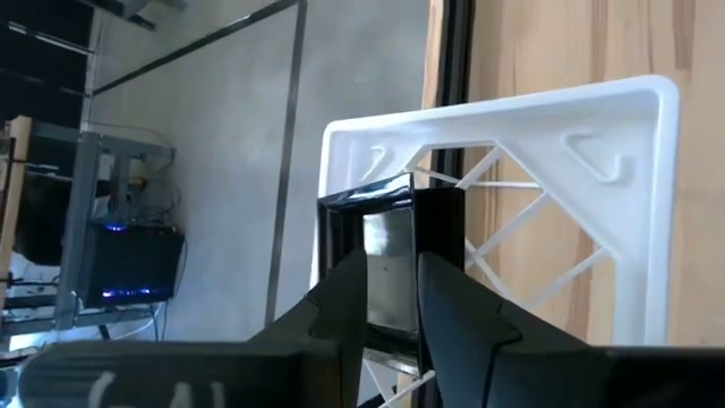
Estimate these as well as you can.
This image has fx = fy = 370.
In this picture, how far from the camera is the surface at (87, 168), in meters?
2.2
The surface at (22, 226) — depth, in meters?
2.3
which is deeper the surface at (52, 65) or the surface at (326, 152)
surface at (52, 65)
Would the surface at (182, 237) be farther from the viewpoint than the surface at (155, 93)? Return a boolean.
False
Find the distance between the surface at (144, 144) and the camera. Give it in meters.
2.6
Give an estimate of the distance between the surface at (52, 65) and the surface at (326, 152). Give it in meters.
4.5
